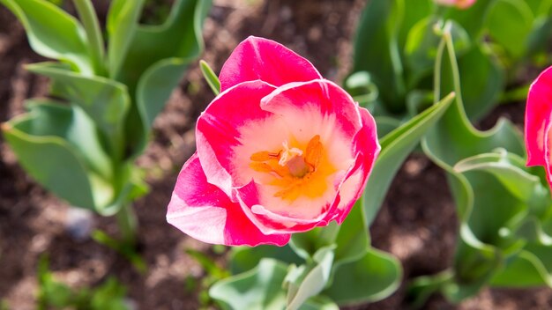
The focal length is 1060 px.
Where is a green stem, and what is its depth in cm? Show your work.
Pixel: (127, 224)
Opposite edges: (124, 203), (130, 245)
Apparent size = √((130 - 124)² + (245 - 203)²) = 42 px
Actual size ≈ 2.2 cm
Depth = focal length · actual size / apparent size = 1060 · 2.2 / 42 = 55.5 cm
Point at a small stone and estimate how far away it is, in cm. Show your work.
Pixel: (79, 223)
Opposite edges: (77, 208), (82, 240)
Apparent size = √((82 - 77)² + (240 - 208)²) = 32 px
Actual size ≈ 1.8 cm
Depth = focal length · actual size / apparent size = 1060 · 1.8 / 32 = 59.6 cm
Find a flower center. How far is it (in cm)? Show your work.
Pixel: (295, 169)
Opposite edges: (249, 165), (332, 172)
Apparent size = √((332 - 249)² + (172 - 165)²) = 83 px
Actual size ≈ 2.9 cm
Depth = focal length · actual size / apparent size = 1060 · 2.9 / 83 = 37.0 cm
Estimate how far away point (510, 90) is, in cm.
63.8
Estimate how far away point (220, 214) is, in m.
0.34
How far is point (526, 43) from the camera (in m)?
0.58
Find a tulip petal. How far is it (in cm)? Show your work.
Pixel: (212, 212)
Opposite edges: (175, 187), (282, 245)
Apparent size = √((282 - 175)² + (245 - 187)²) = 122 px
Actual size ≈ 3.9 cm
Depth = focal length · actual size / apparent size = 1060 · 3.9 / 122 = 33.9 cm
